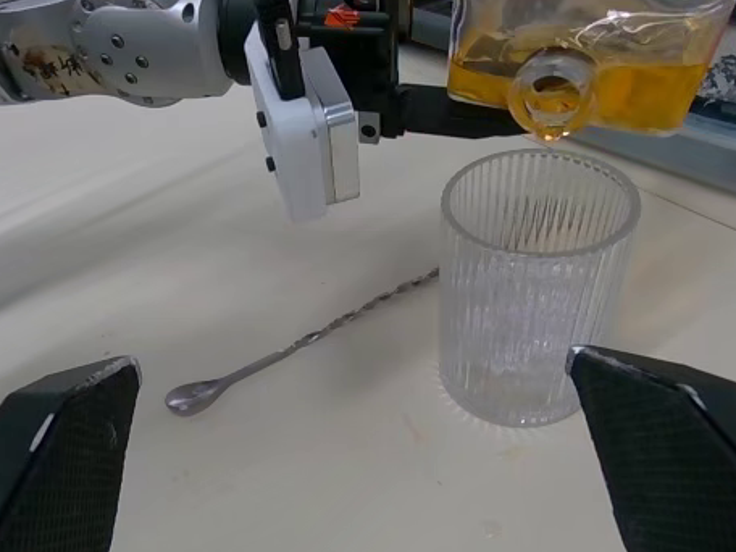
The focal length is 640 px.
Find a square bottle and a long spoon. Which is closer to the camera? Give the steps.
Square bottle: pixel (586, 52), depth ~ 21.1 cm
Long spoon: pixel (304, 344), depth ~ 31.4 cm
Comparison: 21.1 < 31.4
Closer: square bottle
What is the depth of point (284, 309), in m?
0.334
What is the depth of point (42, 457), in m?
0.067
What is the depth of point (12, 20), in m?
0.244
